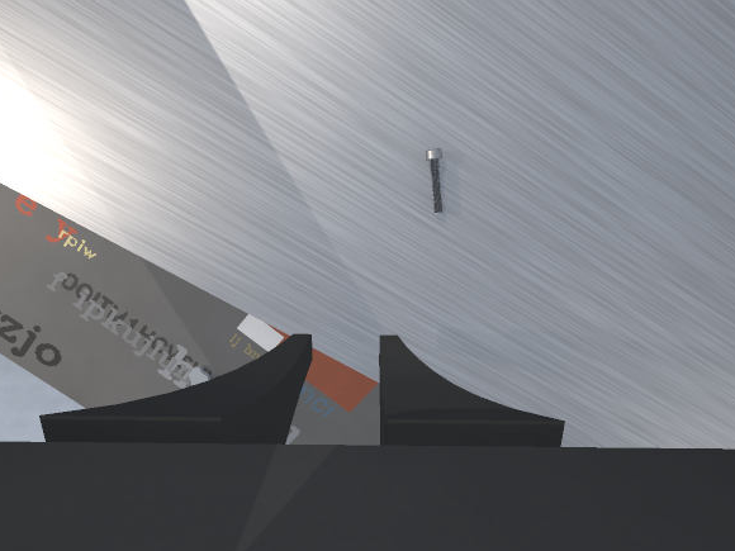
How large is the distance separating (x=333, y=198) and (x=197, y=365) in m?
0.100

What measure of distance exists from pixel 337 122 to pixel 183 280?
9.4cm

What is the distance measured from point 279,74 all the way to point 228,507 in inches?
5.44

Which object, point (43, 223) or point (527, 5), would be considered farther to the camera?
point (43, 223)

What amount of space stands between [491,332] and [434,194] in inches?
2.62

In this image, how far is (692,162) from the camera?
0.432ft

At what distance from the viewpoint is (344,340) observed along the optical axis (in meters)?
0.154

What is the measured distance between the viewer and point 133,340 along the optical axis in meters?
0.158

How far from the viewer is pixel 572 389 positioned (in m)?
0.156

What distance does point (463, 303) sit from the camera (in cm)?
14.8

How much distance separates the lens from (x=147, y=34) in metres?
0.128

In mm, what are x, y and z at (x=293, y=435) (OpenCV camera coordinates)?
(-36, 79, 167)

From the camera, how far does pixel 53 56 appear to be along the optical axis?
13.1cm

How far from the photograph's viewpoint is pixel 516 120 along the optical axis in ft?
0.428

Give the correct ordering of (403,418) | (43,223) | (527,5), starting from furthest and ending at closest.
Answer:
(43,223)
(527,5)
(403,418)

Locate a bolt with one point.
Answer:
(435, 177)

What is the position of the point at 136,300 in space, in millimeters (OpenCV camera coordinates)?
(-102, 11, 153)
